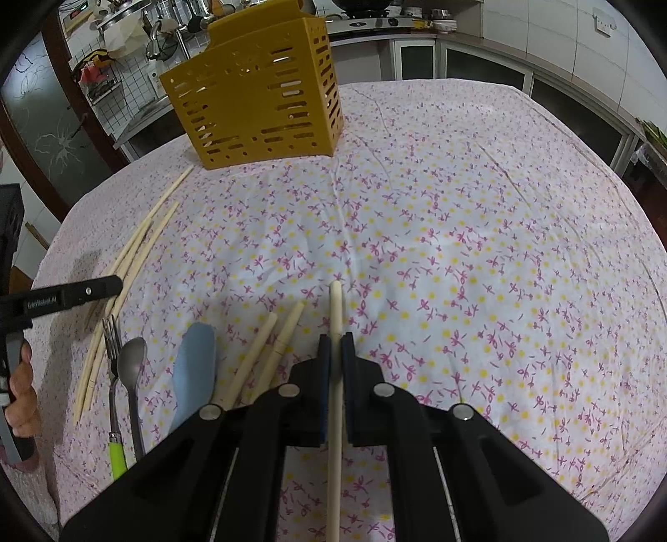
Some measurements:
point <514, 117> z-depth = 0.221 metres
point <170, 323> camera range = 0.148 metres
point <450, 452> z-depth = 0.054 metres
